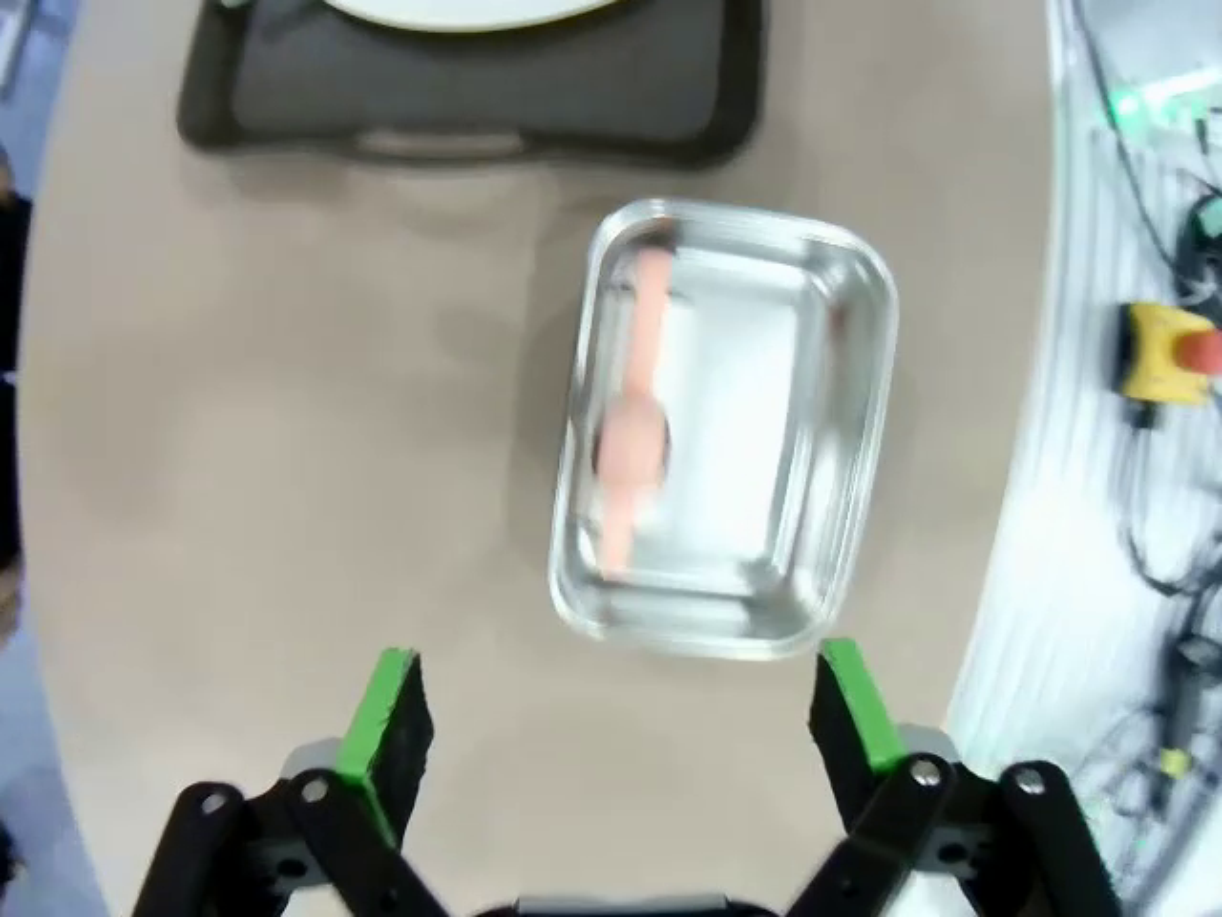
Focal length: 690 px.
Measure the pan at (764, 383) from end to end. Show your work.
Actual size ~ 18.7 cm
Opposite edges: (692, 654), (754, 209)
Apparent size = sqrt((754 - 692)**2 + (654 - 209)**2) = 449 px
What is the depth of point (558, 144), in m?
0.299
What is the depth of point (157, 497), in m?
0.332
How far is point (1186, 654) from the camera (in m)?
0.494
